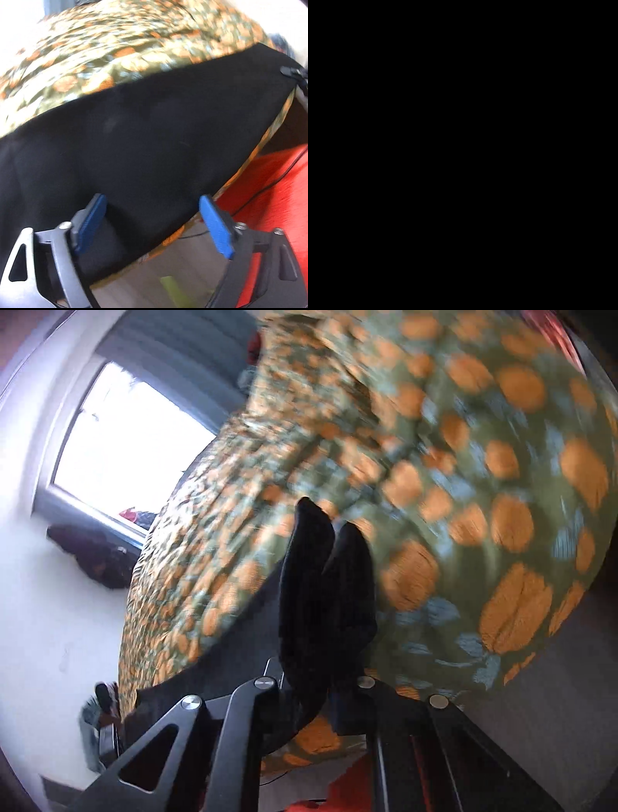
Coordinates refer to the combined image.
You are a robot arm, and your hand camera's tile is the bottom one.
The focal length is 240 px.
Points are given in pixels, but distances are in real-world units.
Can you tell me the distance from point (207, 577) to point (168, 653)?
20.8 centimetres

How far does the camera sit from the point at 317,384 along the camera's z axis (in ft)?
1.551

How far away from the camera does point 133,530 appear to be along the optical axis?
249.2 centimetres

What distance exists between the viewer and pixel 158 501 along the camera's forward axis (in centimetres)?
266.0

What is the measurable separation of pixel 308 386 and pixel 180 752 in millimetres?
734

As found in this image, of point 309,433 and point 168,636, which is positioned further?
point 168,636

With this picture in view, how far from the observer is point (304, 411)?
1.487 feet

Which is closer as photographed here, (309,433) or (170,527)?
(309,433)

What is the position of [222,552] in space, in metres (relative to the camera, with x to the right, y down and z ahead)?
(-0.170, -0.042, 0.423)

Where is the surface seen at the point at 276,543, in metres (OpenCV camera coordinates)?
(-0.045, -0.039, 0.285)

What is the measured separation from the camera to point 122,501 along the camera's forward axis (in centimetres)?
244.7

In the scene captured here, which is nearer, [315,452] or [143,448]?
[315,452]

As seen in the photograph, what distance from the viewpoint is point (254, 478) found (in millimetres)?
465

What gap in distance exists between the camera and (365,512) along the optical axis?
201mm

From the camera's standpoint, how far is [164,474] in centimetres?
232.7

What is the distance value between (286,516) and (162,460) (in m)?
2.877

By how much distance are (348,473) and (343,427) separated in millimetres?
108
